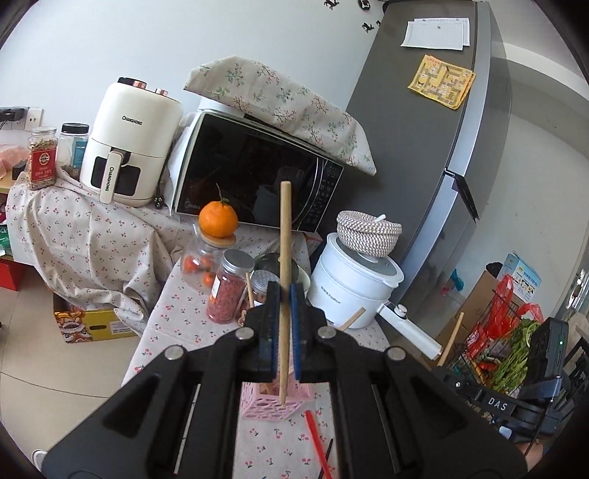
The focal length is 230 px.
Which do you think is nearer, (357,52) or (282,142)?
(282,142)

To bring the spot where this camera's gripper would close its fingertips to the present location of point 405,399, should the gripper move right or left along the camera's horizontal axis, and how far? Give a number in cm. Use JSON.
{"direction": "right", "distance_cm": 3.2}

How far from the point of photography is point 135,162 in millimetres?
427

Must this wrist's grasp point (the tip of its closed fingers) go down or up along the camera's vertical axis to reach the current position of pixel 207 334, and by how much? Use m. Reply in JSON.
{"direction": "down", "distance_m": 0.155}

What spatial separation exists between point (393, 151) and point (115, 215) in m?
0.88

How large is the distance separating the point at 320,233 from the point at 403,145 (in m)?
0.49

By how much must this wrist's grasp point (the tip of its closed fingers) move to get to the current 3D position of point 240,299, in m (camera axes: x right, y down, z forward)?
(-0.080, 0.090, 0.271)

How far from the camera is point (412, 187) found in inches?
25.65

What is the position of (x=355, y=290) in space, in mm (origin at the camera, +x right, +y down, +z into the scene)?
(162, 136, 489)

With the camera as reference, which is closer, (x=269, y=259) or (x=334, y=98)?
(x=269, y=259)

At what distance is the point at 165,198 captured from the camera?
547 mm

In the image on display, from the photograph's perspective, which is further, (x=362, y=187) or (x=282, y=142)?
(x=362, y=187)

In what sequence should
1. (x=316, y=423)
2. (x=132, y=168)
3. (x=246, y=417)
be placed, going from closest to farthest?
(x=246, y=417) → (x=316, y=423) → (x=132, y=168)

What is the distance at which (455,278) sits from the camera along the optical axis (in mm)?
1949

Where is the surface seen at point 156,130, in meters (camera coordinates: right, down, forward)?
(-0.299, -0.237, 0.430)

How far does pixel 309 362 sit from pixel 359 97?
1.06 metres

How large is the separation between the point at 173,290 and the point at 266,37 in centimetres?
89.4

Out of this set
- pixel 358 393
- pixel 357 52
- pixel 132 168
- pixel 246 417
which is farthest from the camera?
pixel 357 52

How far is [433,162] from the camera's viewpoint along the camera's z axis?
23.18 inches

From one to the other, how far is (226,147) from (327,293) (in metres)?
0.41

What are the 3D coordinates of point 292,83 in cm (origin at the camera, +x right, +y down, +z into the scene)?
(2.0, -35.0, 45.2)

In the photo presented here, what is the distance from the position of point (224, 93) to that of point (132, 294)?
0.55 m

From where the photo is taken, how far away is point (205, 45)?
54.4cm

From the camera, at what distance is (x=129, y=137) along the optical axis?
391 millimetres

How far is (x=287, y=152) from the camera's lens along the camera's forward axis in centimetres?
55.6

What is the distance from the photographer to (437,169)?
1.894 feet

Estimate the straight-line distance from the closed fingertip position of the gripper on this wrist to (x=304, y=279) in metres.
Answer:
0.43
